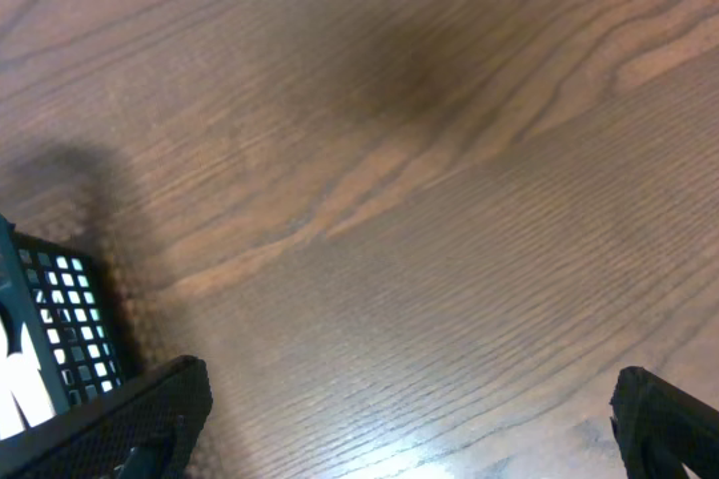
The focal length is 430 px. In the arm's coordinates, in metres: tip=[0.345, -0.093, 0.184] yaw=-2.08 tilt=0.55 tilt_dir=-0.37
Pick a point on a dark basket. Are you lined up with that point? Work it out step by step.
Dark basket: at (45, 290)
Spot straight below the gripper: (433, 325)
Gap right in the picture ≈ -0.222 m
Gap up in the picture ≈ 0.022 m
Picture right, in the arm's axes = (cos(yaw), sin(yaw)) = (cos(-2.08), sin(-2.08)) = (-0.487, -0.873)
Picture up, in the arm's axes = (-sin(yaw), cos(yaw)) = (0.873, -0.487)
Move = gap right · picture right + gap up · picture up = -0.222 · (-0.487, -0.873) + 0.022 · (0.873, -0.487) = (0.127, 0.183) m
Goal = tip + move = (0.345, -0.093) + (0.127, 0.183) = (0.472, 0.090) m
Length of the move = √(0.127² + 0.183²) = 0.223 m
Lined up (within 0.02 m)? 0.223 ≥ 0.02, so no
